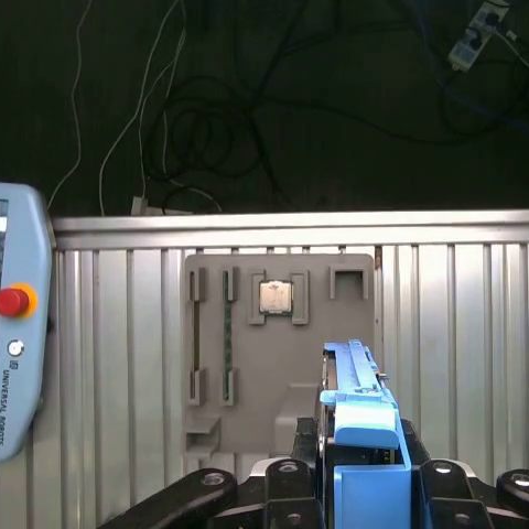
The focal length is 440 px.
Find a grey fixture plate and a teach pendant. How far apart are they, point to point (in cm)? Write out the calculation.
Grey fixture plate: pixel (306, 380), depth ~ 47.4 cm
Teach pendant: pixel (3, 342), depth ~ 45.6 cm
Gap in the image plane ~ 32.3 cm
Depth gap = 47.4 - 45.6 = 1.8 cm
Distance = sqrt(gap in the image plane**2 + depth gap**2) = sqrt(32.3**2 + 1.8**2) = 32.4 cm
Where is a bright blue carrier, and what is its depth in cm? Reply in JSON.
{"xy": [356, 413], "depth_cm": 12.7}
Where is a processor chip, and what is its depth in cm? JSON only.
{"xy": [276, 298], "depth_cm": 46.5}
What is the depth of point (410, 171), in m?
1.316
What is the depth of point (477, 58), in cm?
131.0
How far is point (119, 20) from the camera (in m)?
1.340
